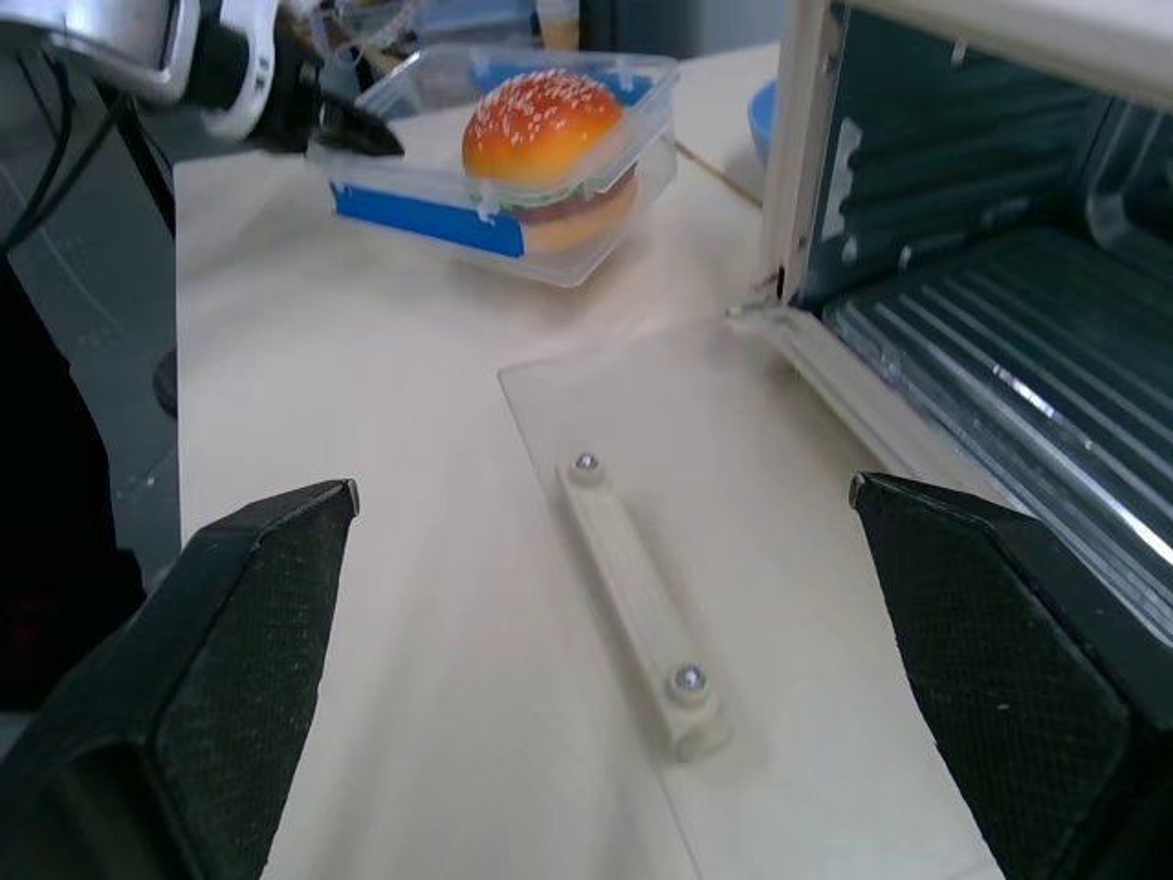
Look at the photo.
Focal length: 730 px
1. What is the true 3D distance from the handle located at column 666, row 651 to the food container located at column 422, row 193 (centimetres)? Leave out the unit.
26.5
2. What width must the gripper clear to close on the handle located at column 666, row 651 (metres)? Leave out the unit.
0.022
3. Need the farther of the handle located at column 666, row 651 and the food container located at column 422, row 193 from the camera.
food container
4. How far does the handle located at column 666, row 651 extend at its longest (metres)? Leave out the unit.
0.123
